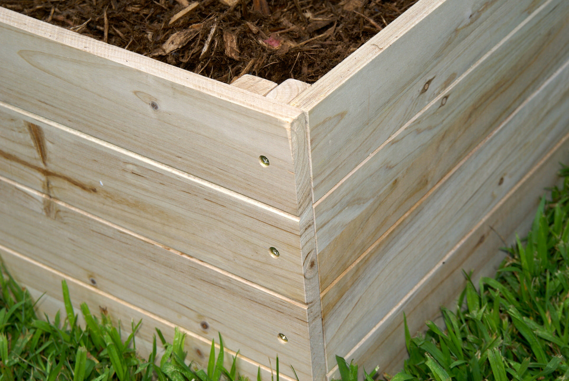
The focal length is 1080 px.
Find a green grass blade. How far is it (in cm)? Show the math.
Location: (68, 303)
Edges: (63, 279), (72, 326)
Size in pixels = sqrt((72 - 63)**2 + (326 - 279)**2) = 48 px
True size ~ 6.5 cm
Distance from the camera = focal length * true size / size in pixels = 1080 * 6.5 / 48 = 146.2 cm
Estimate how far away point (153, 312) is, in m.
1.437
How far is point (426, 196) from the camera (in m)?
1.387
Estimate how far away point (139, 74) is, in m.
1.164
